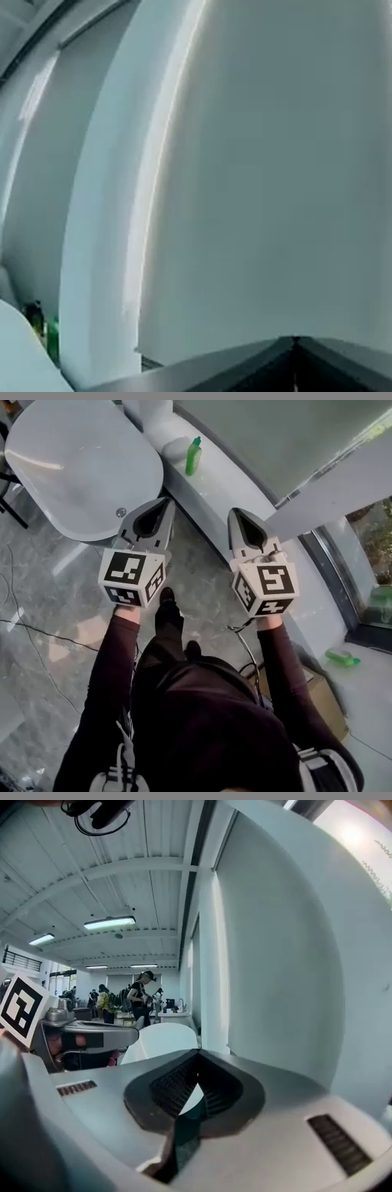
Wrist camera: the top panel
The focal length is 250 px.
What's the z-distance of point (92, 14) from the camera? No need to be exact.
1779 mm
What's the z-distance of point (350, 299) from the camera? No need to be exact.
436 mm
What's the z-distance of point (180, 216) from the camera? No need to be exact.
775 mm
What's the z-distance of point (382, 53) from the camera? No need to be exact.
505 mm
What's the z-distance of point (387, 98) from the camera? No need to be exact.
474 mm
